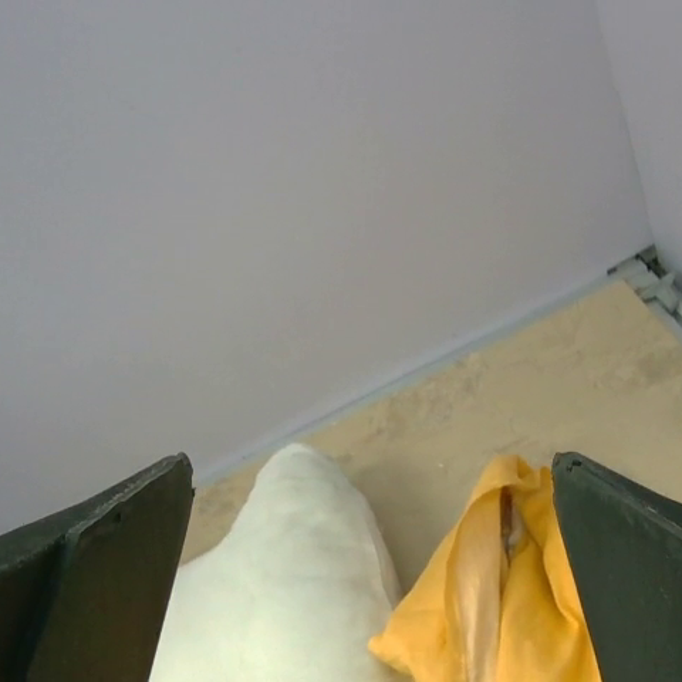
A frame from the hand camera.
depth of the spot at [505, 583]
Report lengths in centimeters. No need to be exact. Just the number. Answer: 45
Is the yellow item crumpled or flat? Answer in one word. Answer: Crumpled
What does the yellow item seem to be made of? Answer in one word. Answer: Fabric
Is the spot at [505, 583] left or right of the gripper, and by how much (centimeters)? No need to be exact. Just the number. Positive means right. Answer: 9
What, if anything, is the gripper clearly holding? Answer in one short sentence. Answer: The gripper does not appear to be holding anything.
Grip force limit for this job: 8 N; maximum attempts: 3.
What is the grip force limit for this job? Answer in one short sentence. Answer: The grip force limit is 8 N.
